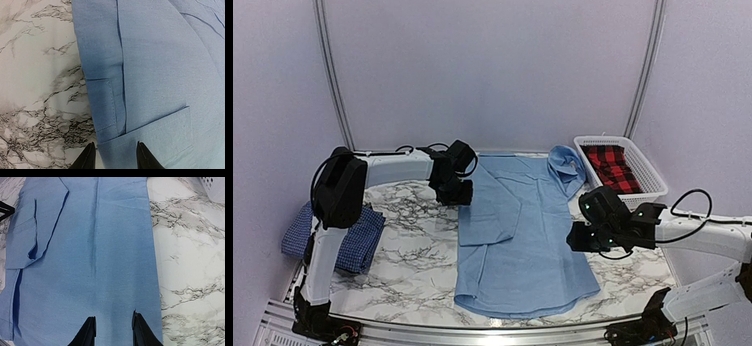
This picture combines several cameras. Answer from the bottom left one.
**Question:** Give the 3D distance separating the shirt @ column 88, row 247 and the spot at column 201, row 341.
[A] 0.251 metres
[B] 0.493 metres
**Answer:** A

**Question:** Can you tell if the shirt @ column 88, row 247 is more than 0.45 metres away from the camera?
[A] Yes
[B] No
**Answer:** B

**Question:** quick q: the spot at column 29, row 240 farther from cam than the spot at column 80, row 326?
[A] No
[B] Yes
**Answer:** B

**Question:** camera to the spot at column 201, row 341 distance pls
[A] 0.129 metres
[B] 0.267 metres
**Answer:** A

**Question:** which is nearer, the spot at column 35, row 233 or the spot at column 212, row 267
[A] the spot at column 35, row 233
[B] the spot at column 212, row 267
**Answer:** B

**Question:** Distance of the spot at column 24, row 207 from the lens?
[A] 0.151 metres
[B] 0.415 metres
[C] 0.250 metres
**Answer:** C

